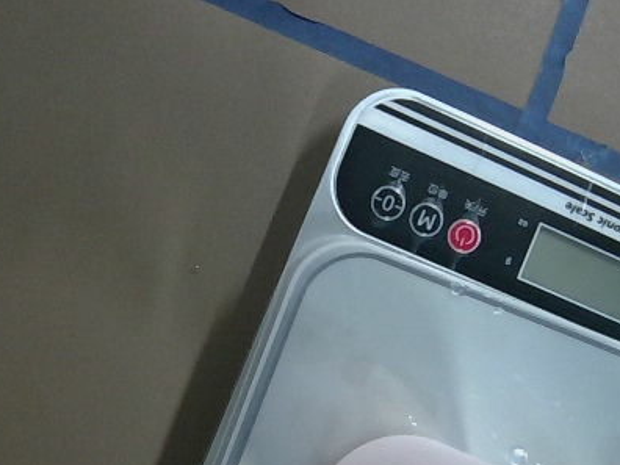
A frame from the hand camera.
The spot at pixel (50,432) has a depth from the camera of 25.2 centimeters.
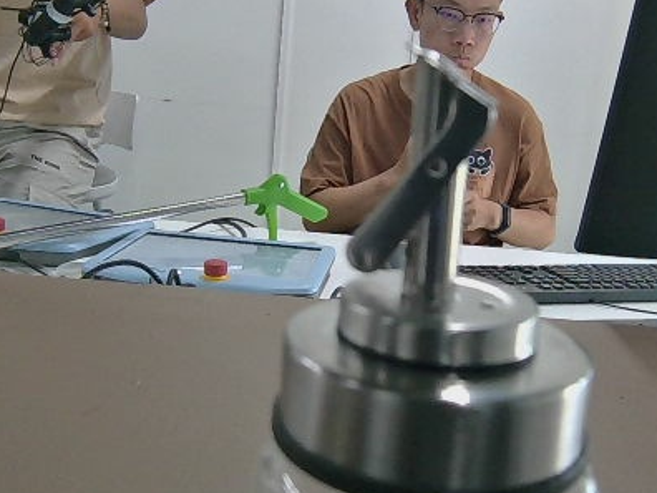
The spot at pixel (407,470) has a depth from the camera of 10.6 centimeters.
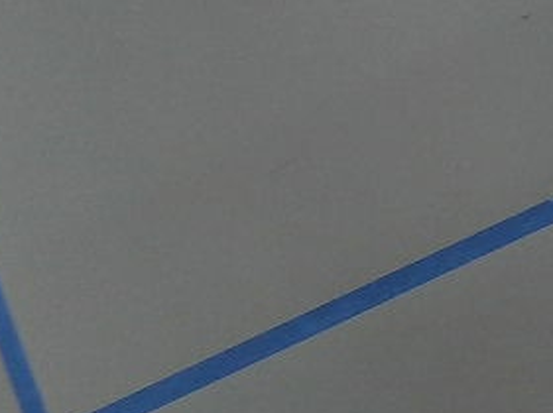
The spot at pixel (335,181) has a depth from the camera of 39.3 centimeters.
